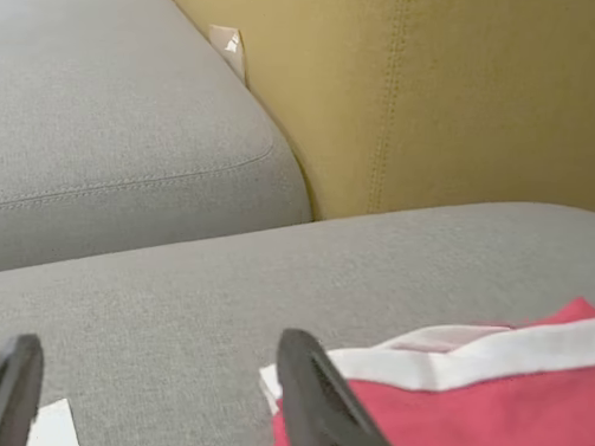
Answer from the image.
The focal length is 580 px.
Input: Work out how far the point at x=227, y=55 is from the camera's viewpoint.
Options: 88.9 centimeters | 55.6 centimeters
Output: 88.9 centimeters
Input: Work out how far the point at x=582, y=101 is from the camera's viewpoint.
Options: 93.9 centimeters | 57.0 centimeters
Output: 57.0 centimeters
Input: Work out how far the point at x=414, y=206 is from the camera's viewpoint.
Options: 57.9 centimeters | 41.1 centimeters
Output: 57.9 centimeters
Input: Work out how far the point at x=429, y=347 is from the camera's viewpoint.
Options: 23.9 centimeters | 14.8 centimeters | 9.2 centimeters
Output: 23.9 centimeters
